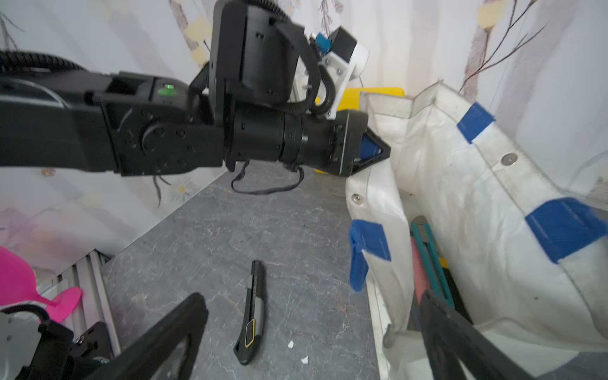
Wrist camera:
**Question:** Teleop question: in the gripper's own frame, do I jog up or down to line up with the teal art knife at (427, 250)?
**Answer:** down

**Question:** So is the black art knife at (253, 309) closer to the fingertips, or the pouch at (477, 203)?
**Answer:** the pouch

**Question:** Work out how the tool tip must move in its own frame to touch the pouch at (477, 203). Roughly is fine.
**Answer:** 19 cm to the right, 4 cm down and 15 cm forward

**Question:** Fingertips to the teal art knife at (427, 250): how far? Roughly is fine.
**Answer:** approx. 33 cm

